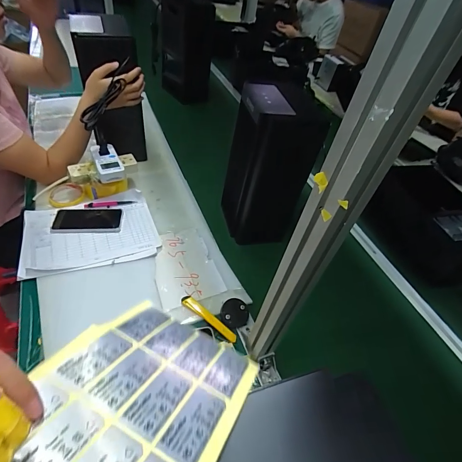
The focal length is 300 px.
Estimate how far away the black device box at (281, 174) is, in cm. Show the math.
Edges: (290, 83), (259, 243)
Real span across the line of sight ~ 39.9 cm
Span in pixels = sqrt((290 - 259)**2 + (243 - 83)**2) = 163 px
Distance from the camera = focal length * real span / span in pixels = 300 * 39.9 / 163 = 73.4 cm
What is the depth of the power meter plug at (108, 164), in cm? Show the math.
Edges: (96, 145), (108, 183)
Real span across the line of sight ~ 10.3 cm
Span in pixels = sqrt((108 - 96)**2 + (183 - 145)**2) = 40 px
Distance from the camera = focal length * real span / span in pixels = 300 * 10.3 / 40 = 77.2 cm
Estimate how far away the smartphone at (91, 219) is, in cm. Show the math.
Edges: (53, 221), (121, 220)
Real span across the line of sight ~ 17.6 cm
Span in pixels = sqrt((121 - 53)**2 + (221 - 220)**2) = 68 px
Distance from the camera = focal length * real span / span in pixels = 300 * 17.6 / 68 = 77.6 cm
